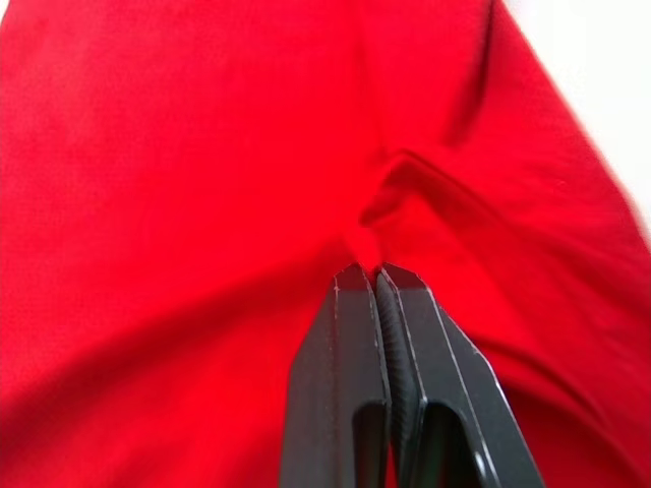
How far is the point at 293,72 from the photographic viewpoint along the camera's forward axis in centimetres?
14.5

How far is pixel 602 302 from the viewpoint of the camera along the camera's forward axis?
0.096 m

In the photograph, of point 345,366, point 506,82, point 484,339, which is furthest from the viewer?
point 506,82

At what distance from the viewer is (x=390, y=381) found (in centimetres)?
6.6

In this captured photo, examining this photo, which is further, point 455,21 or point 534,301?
point 455,21

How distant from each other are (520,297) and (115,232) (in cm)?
12.0

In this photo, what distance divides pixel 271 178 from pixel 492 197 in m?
0.066

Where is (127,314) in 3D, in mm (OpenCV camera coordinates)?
(-53, 19, 106)

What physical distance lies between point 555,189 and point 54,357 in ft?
0.466

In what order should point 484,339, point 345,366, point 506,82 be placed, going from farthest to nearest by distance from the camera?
point 506,82
point 484,339
point 345,366

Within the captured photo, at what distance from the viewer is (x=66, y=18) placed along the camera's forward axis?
0.166 metres

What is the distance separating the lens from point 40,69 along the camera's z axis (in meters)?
0.159

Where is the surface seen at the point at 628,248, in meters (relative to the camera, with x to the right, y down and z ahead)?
(0.075, 0.001, 0.098)

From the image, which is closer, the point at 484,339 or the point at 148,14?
the point at 484,339

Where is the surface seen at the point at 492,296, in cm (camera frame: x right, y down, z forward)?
(4.2, 1.3, 10.0)

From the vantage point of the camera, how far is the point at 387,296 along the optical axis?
0.076 meters

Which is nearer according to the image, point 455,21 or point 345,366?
point 345,366

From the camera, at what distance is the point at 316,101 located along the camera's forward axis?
0.137m

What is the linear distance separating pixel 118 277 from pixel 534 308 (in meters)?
0.114

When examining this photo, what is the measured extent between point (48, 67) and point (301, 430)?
17.9cm

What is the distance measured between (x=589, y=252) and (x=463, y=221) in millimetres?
32

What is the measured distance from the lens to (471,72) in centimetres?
12.8

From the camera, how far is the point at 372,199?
11.0cm
